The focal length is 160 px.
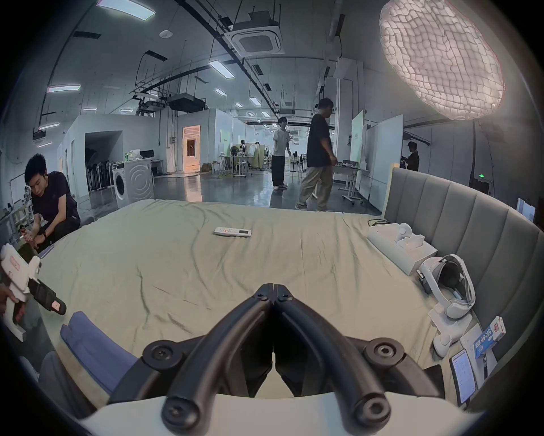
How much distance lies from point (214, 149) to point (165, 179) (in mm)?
2435

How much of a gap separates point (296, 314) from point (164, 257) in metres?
0.56

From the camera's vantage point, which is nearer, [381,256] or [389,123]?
[381,256]

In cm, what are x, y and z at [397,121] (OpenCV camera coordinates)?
(206.0, -159.1, 180.7)

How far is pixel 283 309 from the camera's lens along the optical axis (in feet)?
0.24

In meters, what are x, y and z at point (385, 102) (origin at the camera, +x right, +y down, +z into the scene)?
(4.397, -4.478, 4.140)

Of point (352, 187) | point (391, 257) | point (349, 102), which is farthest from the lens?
point (349, 102)

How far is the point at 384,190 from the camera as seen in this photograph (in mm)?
2457

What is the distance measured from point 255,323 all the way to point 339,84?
271.81 inches

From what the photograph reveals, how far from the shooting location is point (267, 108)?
21.021ft

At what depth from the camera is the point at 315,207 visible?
2.73 meters

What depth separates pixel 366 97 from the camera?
13.955ft

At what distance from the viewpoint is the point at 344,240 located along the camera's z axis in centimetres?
65.5

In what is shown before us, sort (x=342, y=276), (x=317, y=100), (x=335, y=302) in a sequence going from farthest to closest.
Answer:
(x=317, y=100)
(x=342, y=276)
(x=335, y=302)

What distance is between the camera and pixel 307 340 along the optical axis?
0.178 ft

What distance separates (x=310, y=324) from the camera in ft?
0.20

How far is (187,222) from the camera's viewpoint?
0.75 m

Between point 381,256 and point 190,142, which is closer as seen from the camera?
point 381,256

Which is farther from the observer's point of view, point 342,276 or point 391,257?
point 391,257

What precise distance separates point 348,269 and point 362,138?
3.82 meters

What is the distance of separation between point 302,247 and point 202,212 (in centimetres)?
62.3

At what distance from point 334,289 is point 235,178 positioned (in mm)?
5286

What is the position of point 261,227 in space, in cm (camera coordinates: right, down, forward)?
(-5.0, 4.2, 74.8)
